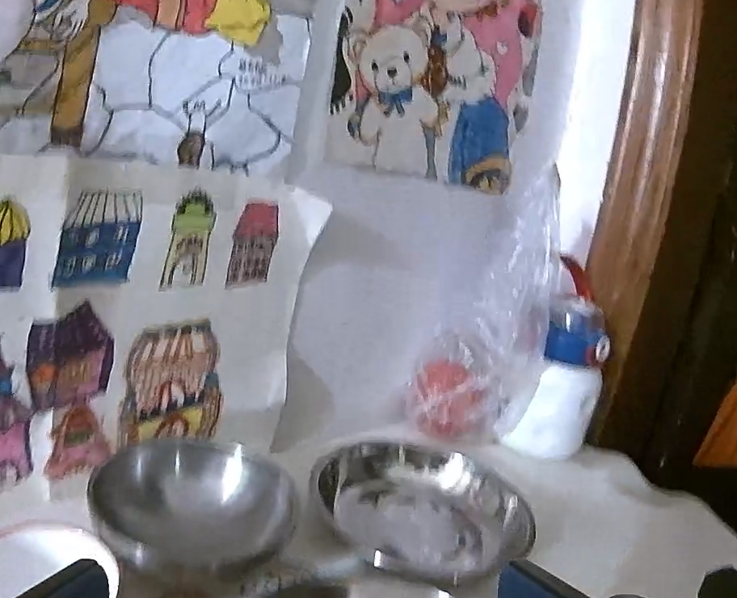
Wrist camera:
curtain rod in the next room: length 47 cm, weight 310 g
Give the depth of the shallow wide bowl at x=423, y=510 relative to the camera. In centimeters, please. Round it. Around 43 cm.
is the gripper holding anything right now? it doesn't look like it's holding anything, as far as the photo shows.
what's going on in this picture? two shiny metal bowls sit on a white surface near a white and blue bottle and a clear plastic bag with something reddish in it, with colorful drawings of buildings and a teddy bear on the wall behind.
Compared with the surface at x=518, y=27, is the deep bowl at x=192, y=502 closer to the camera? Answer yes or no. Yes.
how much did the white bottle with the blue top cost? i can't tell what the bottle cost from a photo.
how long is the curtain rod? the curtain rod is listed as 47 cm long.
how much further back is the surface at x=391, y=470 compared to the surface at x=165, y=281
In centimeters, please. Round it. Around 7 cm.
